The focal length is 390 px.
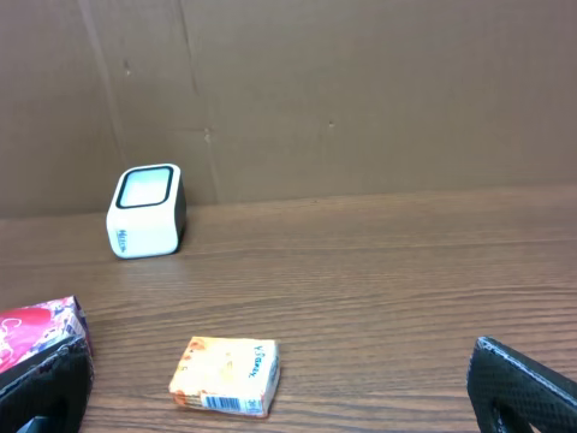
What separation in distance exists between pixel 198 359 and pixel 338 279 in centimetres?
18.3

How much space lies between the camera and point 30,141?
62.8cm

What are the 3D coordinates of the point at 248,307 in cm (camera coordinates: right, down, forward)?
(-4.2, 9.3, 40.1)

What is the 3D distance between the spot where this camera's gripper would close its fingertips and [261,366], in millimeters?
215

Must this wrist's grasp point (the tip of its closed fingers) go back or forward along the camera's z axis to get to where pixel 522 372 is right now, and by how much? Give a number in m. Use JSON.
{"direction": "back", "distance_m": 0.019}

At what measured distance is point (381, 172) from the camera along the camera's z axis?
2.030ft

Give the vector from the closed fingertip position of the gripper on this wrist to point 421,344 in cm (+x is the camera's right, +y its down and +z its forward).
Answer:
(11.6, 7.5, 24.1)

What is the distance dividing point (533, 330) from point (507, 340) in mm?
29

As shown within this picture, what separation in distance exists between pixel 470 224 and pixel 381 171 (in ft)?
0.52

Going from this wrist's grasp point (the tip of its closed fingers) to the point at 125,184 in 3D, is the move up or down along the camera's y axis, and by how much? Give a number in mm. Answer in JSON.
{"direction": "up", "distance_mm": 79}

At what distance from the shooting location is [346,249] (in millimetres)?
487

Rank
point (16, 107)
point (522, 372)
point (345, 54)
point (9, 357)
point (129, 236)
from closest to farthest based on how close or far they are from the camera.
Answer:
1. point (522, 372)
2. point (9, 357)
3. point (129, 236)
4. point (345, 54)
5. point (16, 107)

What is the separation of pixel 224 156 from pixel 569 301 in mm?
477

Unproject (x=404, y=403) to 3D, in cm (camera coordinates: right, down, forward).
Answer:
(8.5, 13.7, 28.7)

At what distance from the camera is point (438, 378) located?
304 mm

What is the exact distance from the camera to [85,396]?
0.09 metres

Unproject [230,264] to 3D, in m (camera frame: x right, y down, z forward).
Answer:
(-0.072, 0.058, 0.479)

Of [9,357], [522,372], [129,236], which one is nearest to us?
[522,372]

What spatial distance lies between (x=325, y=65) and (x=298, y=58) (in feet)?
0.13

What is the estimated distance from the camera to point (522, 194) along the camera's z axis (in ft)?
1.91

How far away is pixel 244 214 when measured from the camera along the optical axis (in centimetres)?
60.9

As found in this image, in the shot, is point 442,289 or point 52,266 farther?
point 52,266

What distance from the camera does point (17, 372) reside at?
71mm

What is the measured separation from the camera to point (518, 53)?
534mm

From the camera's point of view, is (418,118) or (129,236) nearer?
(129,236)

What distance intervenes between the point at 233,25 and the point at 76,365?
53.9 cm

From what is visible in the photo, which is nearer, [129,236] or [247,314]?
[247,314]
